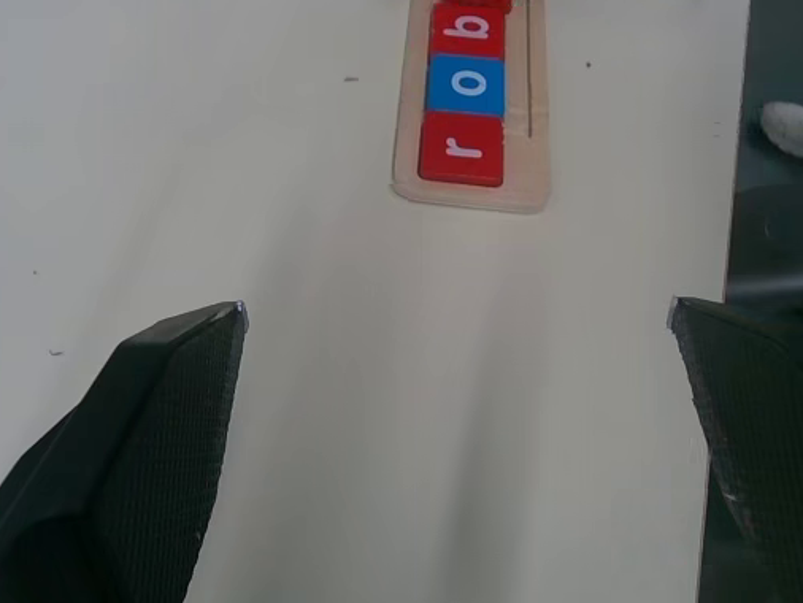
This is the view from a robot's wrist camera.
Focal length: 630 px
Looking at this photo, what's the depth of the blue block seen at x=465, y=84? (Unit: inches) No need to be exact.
10 in, roughly.
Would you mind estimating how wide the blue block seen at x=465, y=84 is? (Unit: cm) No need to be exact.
3 cm
